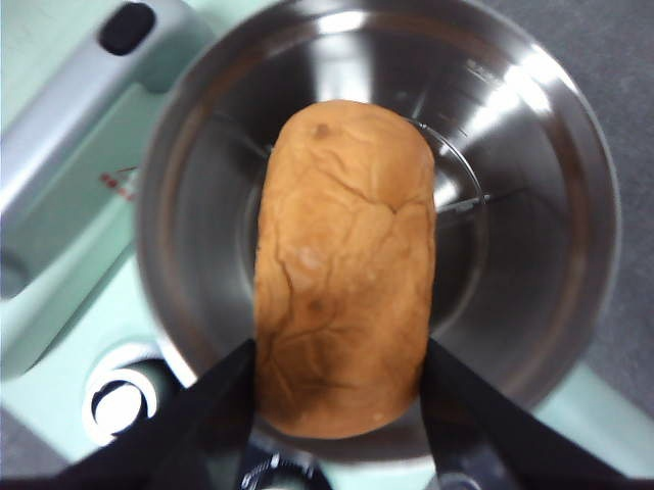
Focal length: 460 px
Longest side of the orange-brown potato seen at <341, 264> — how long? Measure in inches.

It measures roughly 3.2 in.

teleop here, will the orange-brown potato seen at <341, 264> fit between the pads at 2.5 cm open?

No

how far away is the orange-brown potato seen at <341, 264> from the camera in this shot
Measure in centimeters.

10.3 cm from the camera.

